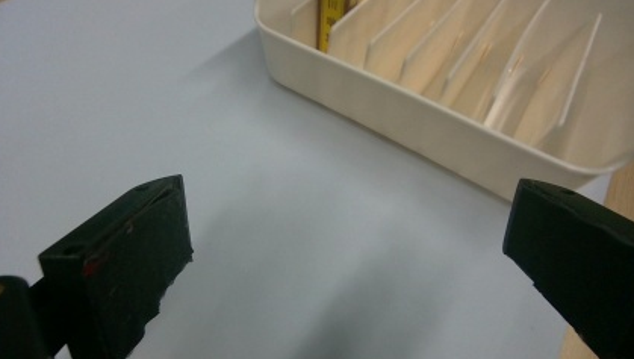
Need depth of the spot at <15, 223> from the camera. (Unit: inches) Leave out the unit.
7.2

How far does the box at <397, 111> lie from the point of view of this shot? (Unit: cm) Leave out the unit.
19.0

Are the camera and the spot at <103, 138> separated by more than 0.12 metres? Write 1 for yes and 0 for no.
1

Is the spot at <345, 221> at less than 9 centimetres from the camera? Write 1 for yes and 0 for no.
0

